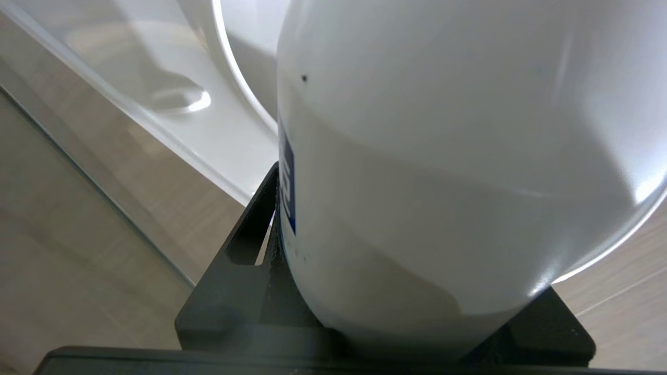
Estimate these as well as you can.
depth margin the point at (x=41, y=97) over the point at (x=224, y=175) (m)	0.28
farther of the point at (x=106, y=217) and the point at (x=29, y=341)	point at (x=29, y=341)
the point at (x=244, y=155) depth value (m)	0.24
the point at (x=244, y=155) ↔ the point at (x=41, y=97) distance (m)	0.51
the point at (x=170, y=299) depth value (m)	0.63
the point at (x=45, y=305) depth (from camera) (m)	0.65
